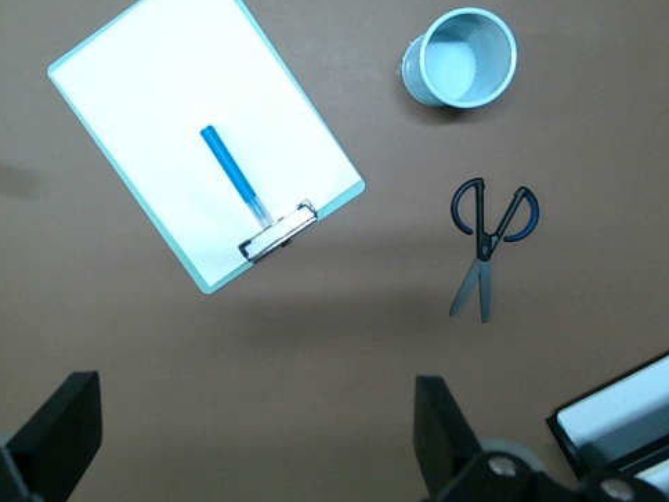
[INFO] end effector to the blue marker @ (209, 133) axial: 0.427 m
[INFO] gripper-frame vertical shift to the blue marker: up: 0.077 m
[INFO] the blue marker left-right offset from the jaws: left: 0.080 m
